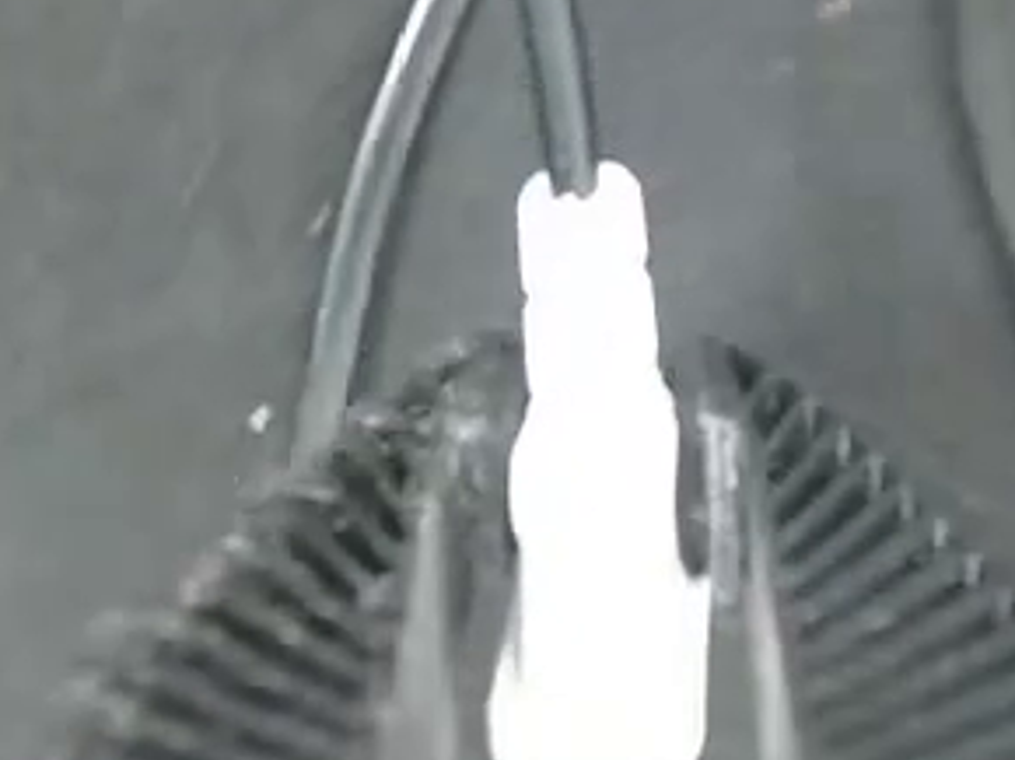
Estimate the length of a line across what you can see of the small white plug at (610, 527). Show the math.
True size ≈ 1.3 cm
Opposite edges: (508, 522), (679, 531)
Apparent size = √((679 - 508)² + (531 - 522)²) = 171 px
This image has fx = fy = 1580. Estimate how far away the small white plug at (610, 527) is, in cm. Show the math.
Depth = focal length · true size / apparent size = 1580 · 1.3 / 171 = 12.0 cm
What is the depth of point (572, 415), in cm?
12.1
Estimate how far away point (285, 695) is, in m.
0.091
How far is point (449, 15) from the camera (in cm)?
16.0
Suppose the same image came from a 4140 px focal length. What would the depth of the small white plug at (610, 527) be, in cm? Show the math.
Depth = focal length · true size / apparent size = 4140 · 1.3 / 171 = 31.5 cm
